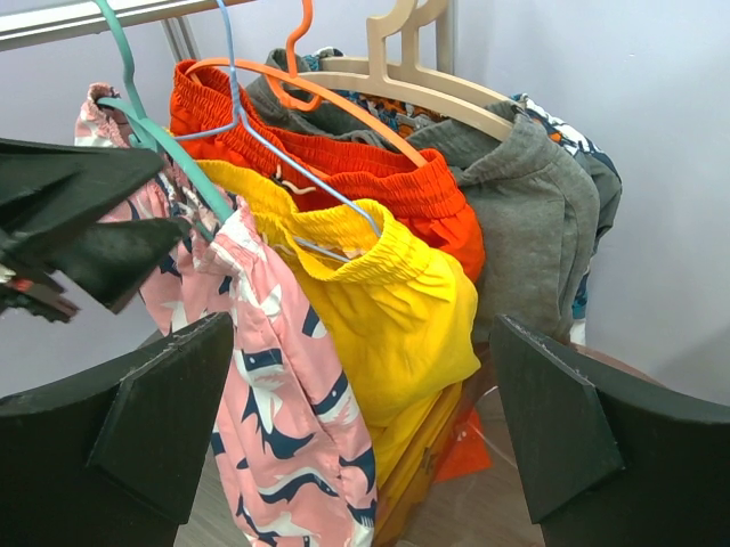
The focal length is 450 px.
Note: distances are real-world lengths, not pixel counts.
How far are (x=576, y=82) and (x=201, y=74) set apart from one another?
39.0 centimetres

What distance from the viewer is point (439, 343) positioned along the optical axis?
1.241 ft

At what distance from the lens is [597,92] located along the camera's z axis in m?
0.452

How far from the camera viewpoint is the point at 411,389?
16.84 inches

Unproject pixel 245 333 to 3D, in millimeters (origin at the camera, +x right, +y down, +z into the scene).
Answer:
(-82, 41, 302)

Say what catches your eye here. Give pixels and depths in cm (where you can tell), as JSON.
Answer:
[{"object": "shorts", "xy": [285, 422], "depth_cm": 34.0}, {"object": "grey hoodie", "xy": [525, 205], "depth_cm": 37.4}, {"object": "hanger", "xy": [191, 169]}]

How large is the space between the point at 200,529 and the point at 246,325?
1.374ft

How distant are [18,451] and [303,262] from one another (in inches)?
12.38

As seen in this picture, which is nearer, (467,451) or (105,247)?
(105,247)

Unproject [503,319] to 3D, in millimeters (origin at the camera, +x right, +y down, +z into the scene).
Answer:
(42, 14, 138)

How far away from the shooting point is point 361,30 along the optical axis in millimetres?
556

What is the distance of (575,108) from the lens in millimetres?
472

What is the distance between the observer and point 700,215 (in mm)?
470

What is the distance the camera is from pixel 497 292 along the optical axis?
0.440 metres

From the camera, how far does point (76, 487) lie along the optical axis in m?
0.071

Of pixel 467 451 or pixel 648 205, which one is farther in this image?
pixel 467 451

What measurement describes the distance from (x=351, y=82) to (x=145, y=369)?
1.265 ft

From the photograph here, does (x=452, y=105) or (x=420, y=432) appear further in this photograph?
(x=420, y=432)
